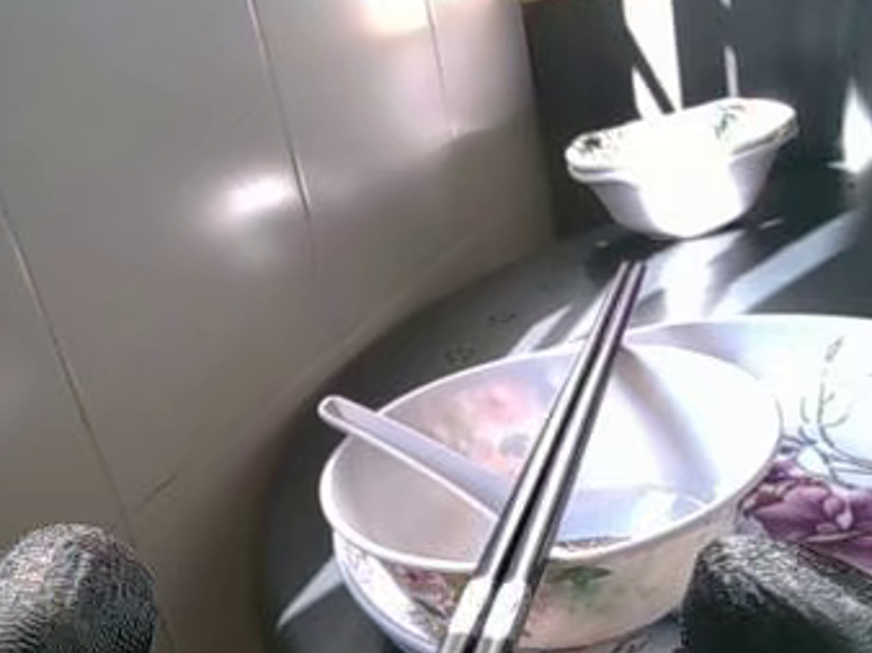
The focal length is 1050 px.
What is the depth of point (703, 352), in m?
0.415
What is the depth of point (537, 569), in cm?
25.4
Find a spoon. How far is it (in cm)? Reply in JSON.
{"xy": [633, 509], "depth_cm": 34.3}
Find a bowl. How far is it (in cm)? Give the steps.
Position in the image: (679, 174)
Edge pixels: (596, 195), (781, 149)
Size in pixels = sqrt((781 - 596)^2 + (195 - 149)^2) = 191 px
Actual size: about 10.9 cm
Distance from the camera = focal length * actual size / size in pixels = 1050 * 10.9 / 191 = 59.9 cm
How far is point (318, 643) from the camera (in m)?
0.359
